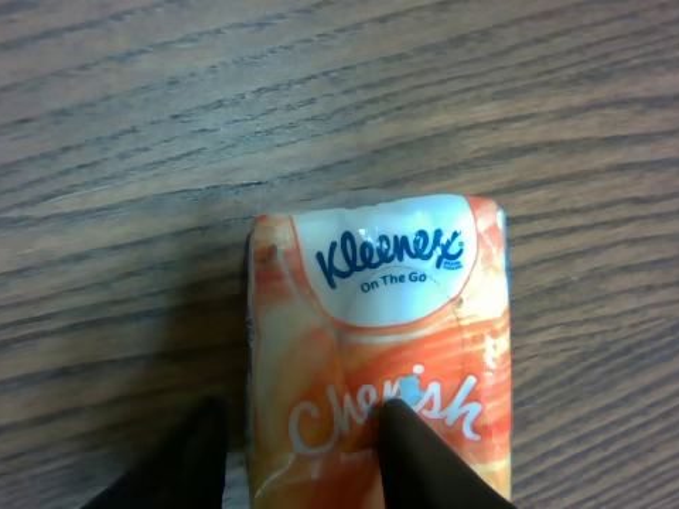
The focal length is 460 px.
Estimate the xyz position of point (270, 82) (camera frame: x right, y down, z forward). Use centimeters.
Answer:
(-1.7, -4.1, 10.9)

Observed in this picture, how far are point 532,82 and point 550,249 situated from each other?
0.045m

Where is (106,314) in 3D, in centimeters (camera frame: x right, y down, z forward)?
(-5.3, 1.4, 10.0)

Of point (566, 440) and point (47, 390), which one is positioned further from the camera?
point (566, 440)

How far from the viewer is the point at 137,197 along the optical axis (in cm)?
10.1

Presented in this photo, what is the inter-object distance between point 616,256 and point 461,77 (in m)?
0.065

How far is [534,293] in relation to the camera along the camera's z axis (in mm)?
125

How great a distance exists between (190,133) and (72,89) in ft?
0.090

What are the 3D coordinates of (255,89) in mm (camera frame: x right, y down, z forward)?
(-20, -39, 108)

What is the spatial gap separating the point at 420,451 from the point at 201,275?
0.202 ft

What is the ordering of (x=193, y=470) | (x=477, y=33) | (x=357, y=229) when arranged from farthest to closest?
(x=477, y=33) > (x=357, y=229) > (x=193, y=470)

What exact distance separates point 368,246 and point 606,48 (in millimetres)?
97

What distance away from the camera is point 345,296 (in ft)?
0.284

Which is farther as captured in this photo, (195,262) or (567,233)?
(567,233)

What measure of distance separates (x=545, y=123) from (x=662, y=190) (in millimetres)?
40

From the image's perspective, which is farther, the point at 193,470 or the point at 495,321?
the point at 495,321

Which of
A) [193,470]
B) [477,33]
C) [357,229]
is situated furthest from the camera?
[477,33]

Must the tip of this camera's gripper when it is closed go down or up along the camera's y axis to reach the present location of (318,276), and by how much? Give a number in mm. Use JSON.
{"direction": "up", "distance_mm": 30}

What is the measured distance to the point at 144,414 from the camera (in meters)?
0.102

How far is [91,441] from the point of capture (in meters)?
0.099

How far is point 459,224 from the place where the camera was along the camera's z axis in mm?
90

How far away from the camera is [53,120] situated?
3.82 inches

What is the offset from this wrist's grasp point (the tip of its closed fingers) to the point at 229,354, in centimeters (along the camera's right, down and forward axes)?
(-1.9, -1.1, 1.2)

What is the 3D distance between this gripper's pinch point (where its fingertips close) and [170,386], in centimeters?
3.3

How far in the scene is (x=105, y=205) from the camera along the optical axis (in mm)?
100

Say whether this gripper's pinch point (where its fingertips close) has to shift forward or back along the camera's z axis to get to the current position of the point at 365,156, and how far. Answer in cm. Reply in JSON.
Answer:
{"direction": "forward", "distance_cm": 1.9}

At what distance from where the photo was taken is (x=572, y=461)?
0.417ft
